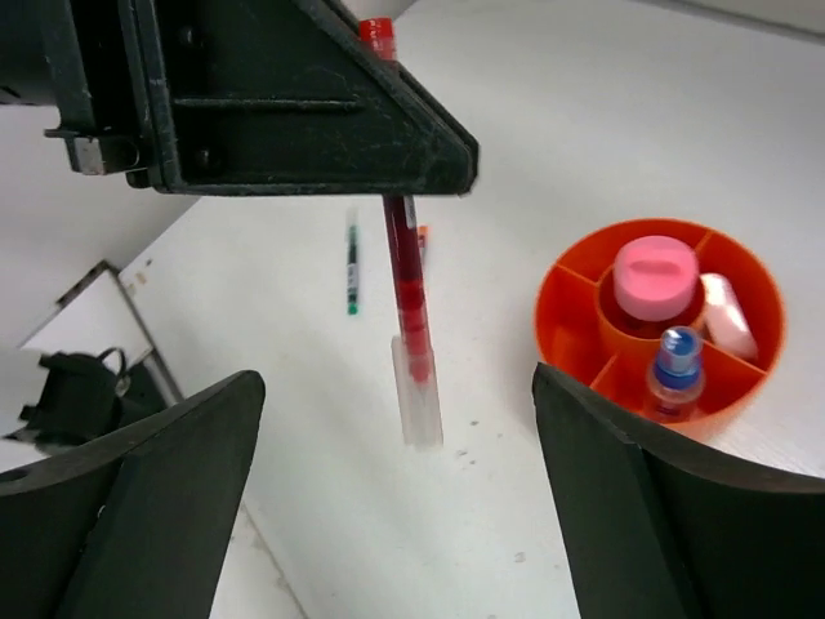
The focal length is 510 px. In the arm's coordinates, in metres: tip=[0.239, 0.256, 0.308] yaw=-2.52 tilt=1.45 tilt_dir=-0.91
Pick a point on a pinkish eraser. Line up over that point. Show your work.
Pinkish eraser: at (725, 316)
Spot straight below the gripper: (541, 533)
Error right in the picture ≈ 0.146 m
Error up in the picture ≈ 0.112 m
Picture right, in the arm's axes = (cos(yaw), sin(yaw)) = (cos(-2.52), sin(-2.52)) = (-0.813, -0.582)
Picture up, in the arm's axes = (-sin(yaw), cos(yaw)) = (0.582, -0.813)
Move = error right · picture right + error up · picture up = 0.146 · (-0.813, -0.582) + 0.112 · (0.582, -0.813) = (-0.054, -0.176) m
Goal = tip + move = (0.239, 0.256) + (-0.054, -0.176) = (0.185, 0.080) m
Distance to move = √((-0.054)² + (-0.176)²) = 0.184 m
Lined up to begin with (within 0.02 m)? 0.184 ≥ 0.02, so no
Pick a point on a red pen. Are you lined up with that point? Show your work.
Red pen: at (410, 311)
Spot straight below the gripper: (541, 533)
Error right in the picture ≈ 0.002 m
Error up in the picture ≈ 0.027 m
Picture right, in the arm's axes = (cos(yaw), sin(yaw)) = (cos(-2.52), sin(-2.52)) = (-0.813, -0.582)
Picture up, in the arm's axes = (-sin(yaw), cos(yaw)) = (0.582, -0.813)
Move = error right · picture right + error up · picture up = 0.002 · (-0.813, -0.582) + 0.027 · (0.582, -0.813) = (0.014, -0.023) m
Goal = tip + move = (0.239, 0.256) + (0.014, -0.023) = (0.253, 0.233) m
Distance to move = √(0.014² + (-0.023)²) = 0.027 m
Lined up (within 0.02 m)? 0.027 ≥ 0.02, so no
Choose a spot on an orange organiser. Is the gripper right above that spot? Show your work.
Orange organiser: at (554, 338)
Spot straight below the gripper: (541, 533)
Error right in the picture ≈ 0.035 m
Error up in the picture ≈ 0.128 m
Picture right, in the arm's axes = (cos(yaw), sin(yaw)) = (cos(-2.52), sin(-2.52)) = (-0.813, -0.582)
Picture up, in the arm's axes = (-sin(yaw), cos(yaw)) = (0.582, -0.813)
Move = error right · picture right + error up · picture up = 0.035 · (-0.813, -0.582) + 0.128 · (0.582, -0.813) = (0.046, -0.124) m
Goal = tip + move = (0.239, 0.256) + (0.046, -0.124) = (0.285, 0.132) m
Distance to move = √(0.046² + (-0.124)²) = 0.132 m
Lined up (within 0.02 m)? 0.132 ≥ 0.02, so no
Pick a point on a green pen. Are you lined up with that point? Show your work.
Green pen: at (351, 265)
Spot straight below the gripper: (541, 533)
Error right in the picture ≈ -0.164 m
Error up in the picture ≈ 0.280 m
Picture right, in the arm's axes = (cos(yaw), sin(yaw)) = (cos(-2.52), sin(-2.52)) = (-0.813, -0.582)
Picture up, in the arm's axes = (-sin(yaw), cos(yaw)) = (0.582, -0.813)
Move = error right · picture right + error up · picture up = -0.164 · (-0.813, -0.582) + 0.280 · (0.582, -0.813) = (0.296, -0.132) m
Goal = tip + move = (0.239, 0.256) + (0.296, -0.132) = (0.535, 0.124) m
Distance to move = √(0.296² + (-0.132)²) = 0.324 m
Lined up (within 0.02 m)? 0.324 ≥ 0.02, so no
